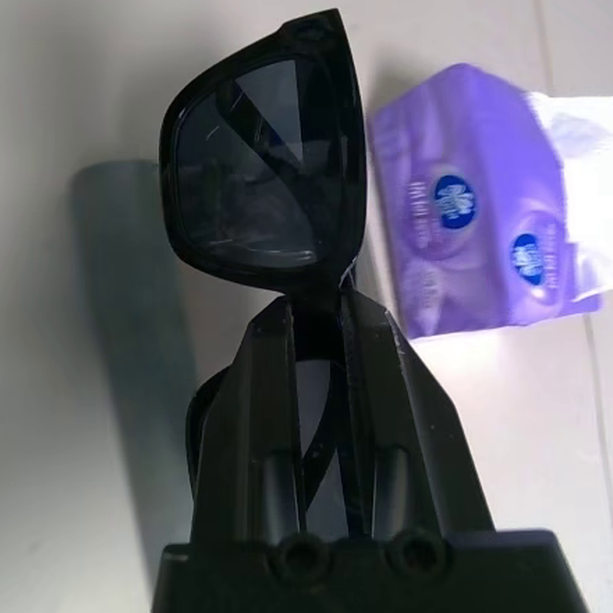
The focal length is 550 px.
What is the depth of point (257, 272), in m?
0.12
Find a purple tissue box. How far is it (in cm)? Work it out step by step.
Pixel: (470, 166)
Endpoints: (451, 67), (504, 325)
Size in the image = √((504 − 451)² + (325 − 67)²) = 263 px
True size ≈ 11.7 cm
Depth = focal length × true size / size in the image = 550 × 11.7 / 263 = 24.5 cm
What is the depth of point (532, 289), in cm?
23.0
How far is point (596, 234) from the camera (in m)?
0.26
